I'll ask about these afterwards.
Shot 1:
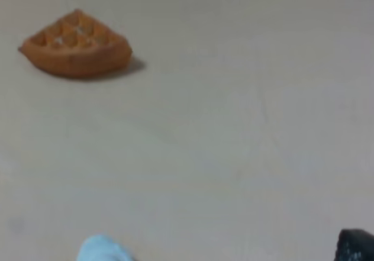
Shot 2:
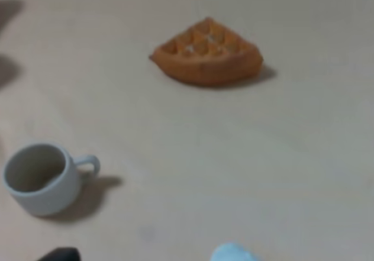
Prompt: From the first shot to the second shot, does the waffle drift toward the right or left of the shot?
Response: right

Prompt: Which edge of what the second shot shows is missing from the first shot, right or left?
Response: left

